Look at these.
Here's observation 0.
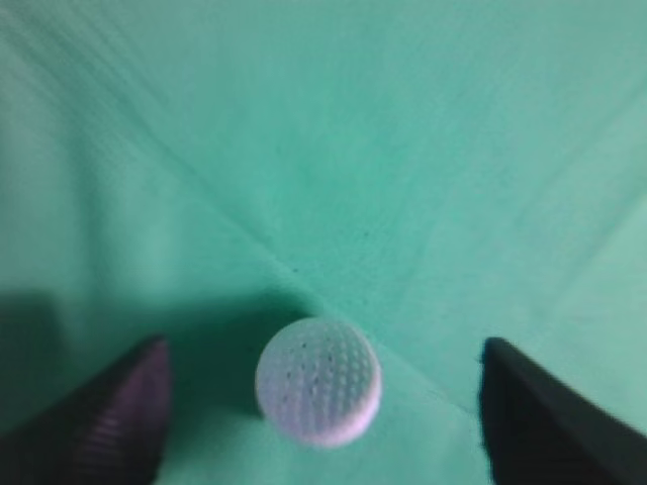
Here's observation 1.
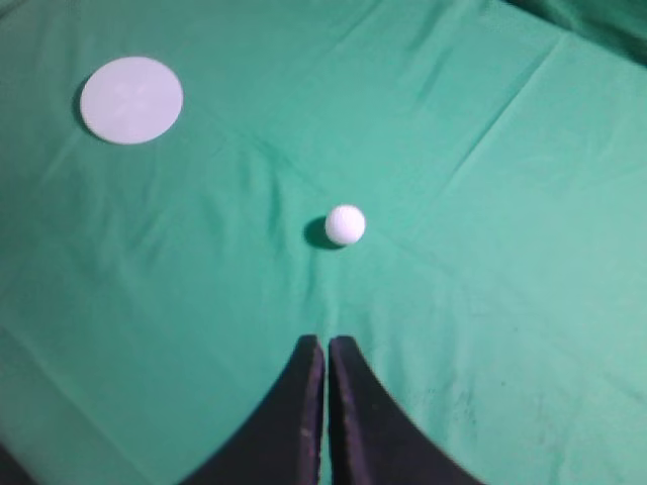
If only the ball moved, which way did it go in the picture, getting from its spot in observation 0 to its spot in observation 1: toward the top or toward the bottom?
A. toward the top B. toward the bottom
A
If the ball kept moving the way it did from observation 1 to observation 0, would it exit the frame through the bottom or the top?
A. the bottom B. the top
A
